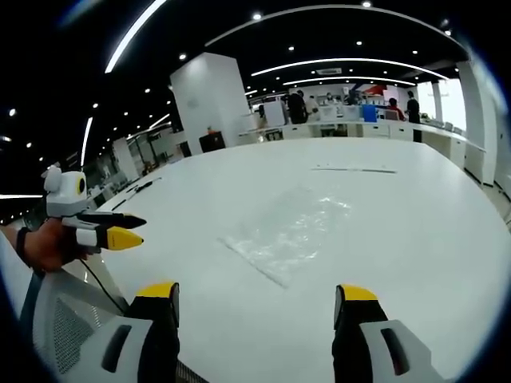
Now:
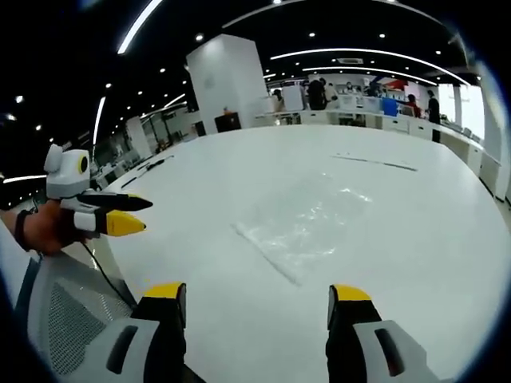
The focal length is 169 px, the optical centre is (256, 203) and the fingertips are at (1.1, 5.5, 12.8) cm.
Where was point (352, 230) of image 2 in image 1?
[334, 236]
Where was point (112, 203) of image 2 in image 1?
[110, 221]
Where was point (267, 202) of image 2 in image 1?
[253, 216]
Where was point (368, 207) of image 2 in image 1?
[349, 214]
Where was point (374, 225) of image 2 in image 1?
[355, 229]
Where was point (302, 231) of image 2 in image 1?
[286, 240]
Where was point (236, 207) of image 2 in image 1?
[224, 222]
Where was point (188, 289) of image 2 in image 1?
[181, 290]
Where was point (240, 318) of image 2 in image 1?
[233, 323]
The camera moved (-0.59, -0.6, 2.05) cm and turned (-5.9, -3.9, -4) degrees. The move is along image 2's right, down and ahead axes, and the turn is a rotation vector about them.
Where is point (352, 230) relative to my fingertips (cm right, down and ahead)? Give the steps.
In image 1: (334, 236)
Lens distortion: too large to triangulate
Estimated depth ≈ 22.6 cm
Right of the camera ≈ 14.6 cm
Down from the camera ≈ 4.1 cm
Offset = (right, down, depth) - fingertips = (14.6, 4.1, 22.6) - (1.1, 5.5, 12.8) = (13.5, -1.4, 9.8) cm
Between the fingers? no
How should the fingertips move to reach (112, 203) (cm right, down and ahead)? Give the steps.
In image 1: (110, 221)
Lens distortion: too large to triangulate
Estimated depth ≈ 20.4 cm
Right of the camera ≈ -23.7 cm
Down from the camera ≈ -0.1 cm
Offset = (right, down, depth) - fingertips = (-23.7, -0.1, 20.4) - (1.1, 5.5, 12.8) = (-24.8, -5.6, 7.6) cm
Between the fingers? no
